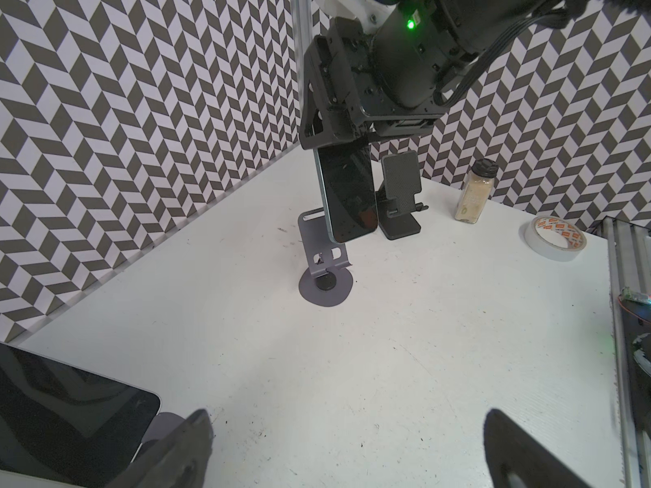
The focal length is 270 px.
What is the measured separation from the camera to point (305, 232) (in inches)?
14.52

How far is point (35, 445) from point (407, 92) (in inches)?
14.56

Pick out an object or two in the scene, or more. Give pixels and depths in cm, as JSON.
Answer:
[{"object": "phone", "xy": [350, 199], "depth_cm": 29.1}, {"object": "black stand", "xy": [400, 185], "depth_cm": 46.8}]

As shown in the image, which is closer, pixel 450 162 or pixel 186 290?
pixel 186 290

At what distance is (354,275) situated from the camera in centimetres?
44.3

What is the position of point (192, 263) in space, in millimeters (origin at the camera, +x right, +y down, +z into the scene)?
(-219, 34, 473)

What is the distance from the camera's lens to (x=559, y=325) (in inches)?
14.51

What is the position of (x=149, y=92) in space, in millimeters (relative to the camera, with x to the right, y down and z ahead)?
(-268, -215, 461)

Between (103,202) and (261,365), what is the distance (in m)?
0.34

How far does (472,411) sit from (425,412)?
55 millimetres

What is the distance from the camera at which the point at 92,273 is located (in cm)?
46.7

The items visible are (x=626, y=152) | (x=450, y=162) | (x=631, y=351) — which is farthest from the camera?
(x=450, y=162)

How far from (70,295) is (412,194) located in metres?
0.57

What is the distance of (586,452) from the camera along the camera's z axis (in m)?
0.26

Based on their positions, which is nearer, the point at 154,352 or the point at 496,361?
the point at 496,361

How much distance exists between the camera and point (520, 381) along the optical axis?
318mm

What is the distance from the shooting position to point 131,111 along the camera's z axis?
1.471 ft

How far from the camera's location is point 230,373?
0.34m
